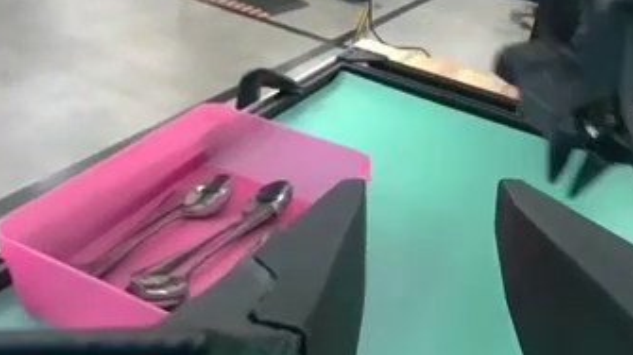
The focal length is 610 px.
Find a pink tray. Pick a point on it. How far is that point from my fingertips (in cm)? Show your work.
Where the fingertips would meet: at (434, 205), depth: about 11.0 cm
Pink tray: at (218, 140), depth: about 62.4 cm
Ahead = object depth - fingertip depth = 62.4 - 11.0 = 51.4 cm
Right of the fingertips: about -17.3 cm
Down from the fingertips: about 2.4 cm
Straight-line distance = sqrt(ahead^2 + right^2 + down^2) = sqrt(51.4^2 + (-17.3)^2 + 2.4^2) = 54.3 cm
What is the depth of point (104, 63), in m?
2.882
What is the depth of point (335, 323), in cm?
7.2
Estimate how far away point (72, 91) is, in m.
2.598
